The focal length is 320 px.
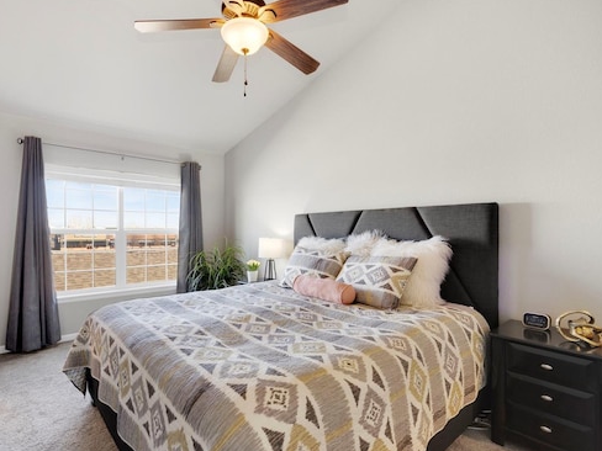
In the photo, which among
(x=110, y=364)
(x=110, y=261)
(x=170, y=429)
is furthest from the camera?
(x=110, y=261)

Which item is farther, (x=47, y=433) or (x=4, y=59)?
(x=4, y=59)

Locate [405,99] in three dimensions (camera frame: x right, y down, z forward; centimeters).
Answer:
(90, -111, 293)

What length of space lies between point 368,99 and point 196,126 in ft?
6.90

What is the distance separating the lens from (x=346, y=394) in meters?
1.16

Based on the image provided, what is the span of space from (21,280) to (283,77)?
3429 mm

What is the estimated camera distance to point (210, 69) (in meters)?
3.14

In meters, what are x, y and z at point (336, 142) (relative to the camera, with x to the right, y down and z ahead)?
(0.35, -0.87, 3.43)

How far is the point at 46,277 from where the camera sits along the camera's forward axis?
310 cm

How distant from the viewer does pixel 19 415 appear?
6.47ft

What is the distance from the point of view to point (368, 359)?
1.35 metres

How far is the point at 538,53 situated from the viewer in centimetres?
229

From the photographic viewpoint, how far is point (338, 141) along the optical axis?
3411mm

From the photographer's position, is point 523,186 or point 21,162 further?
point 21,162

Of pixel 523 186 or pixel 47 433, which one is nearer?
pixel 47 433

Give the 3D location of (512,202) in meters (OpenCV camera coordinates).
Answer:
(1.45, -0.15, 2.36)

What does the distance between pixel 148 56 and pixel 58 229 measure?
2187 mm

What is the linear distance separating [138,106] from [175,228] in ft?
5.54

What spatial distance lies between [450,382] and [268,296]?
1.33 m

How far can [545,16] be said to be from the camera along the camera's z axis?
2274 mm

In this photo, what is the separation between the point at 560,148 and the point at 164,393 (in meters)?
2.64

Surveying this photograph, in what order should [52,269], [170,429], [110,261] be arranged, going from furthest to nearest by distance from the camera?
[110,261] → [52,269] → [170,429]

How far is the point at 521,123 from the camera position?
2.34 metres
